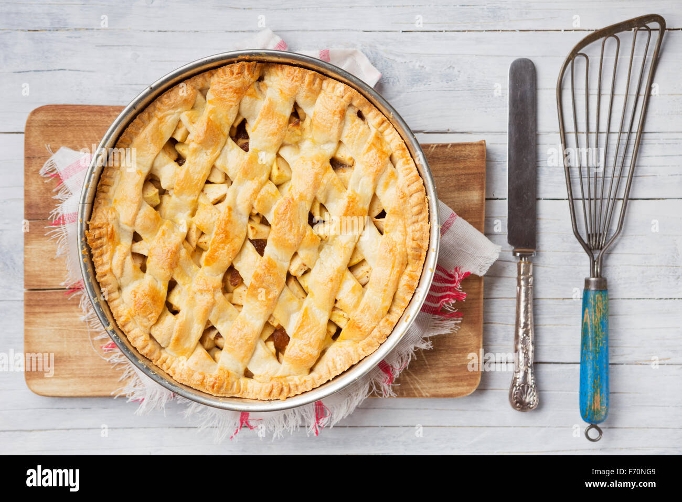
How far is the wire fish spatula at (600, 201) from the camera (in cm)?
71.0
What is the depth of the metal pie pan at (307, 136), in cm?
63.7
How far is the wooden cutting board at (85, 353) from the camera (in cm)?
69.3
